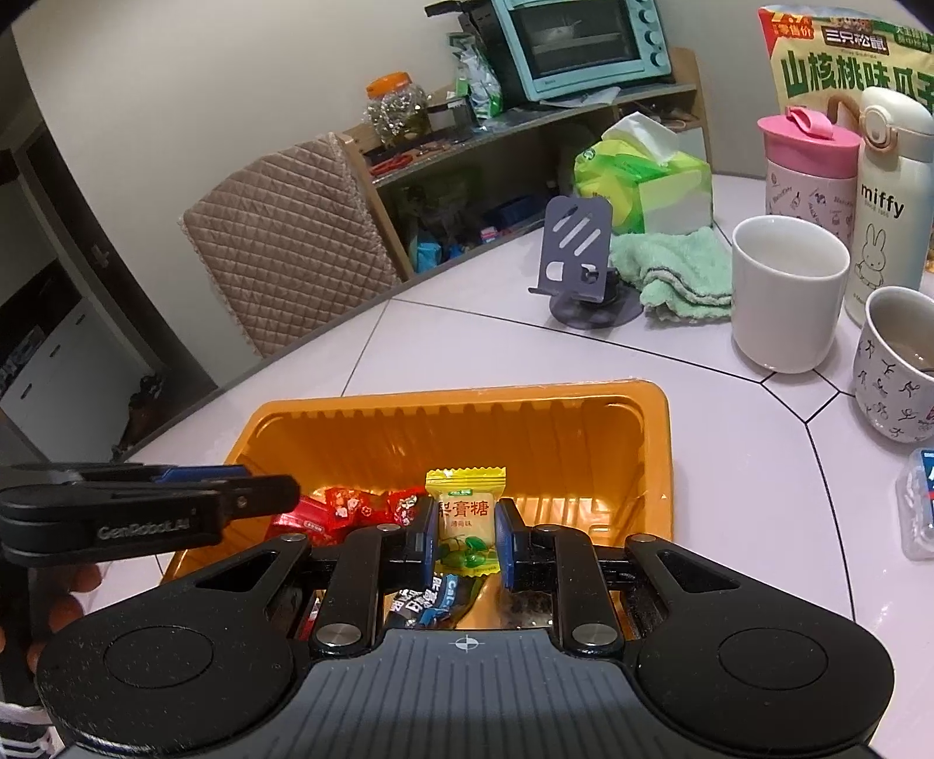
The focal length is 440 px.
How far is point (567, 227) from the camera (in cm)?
31.8
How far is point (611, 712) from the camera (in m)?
0.041
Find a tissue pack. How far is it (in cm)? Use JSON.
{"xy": [657, 188], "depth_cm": 34.8}
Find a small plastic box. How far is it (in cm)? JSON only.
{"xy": [585, 454], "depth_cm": 22.4}
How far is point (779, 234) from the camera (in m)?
0.228
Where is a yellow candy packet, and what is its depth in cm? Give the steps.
Pixel: (468, 494)
Edge pixels: (465, 468), (467, 576)
Size in the image = √((467 - 465)² + (576 - 468)²) = 108 px
Real size ≈ 3.6 cm
Depth = focal length × real size / size in the image = 440 × 3.6 / 108 = 14.7 cm
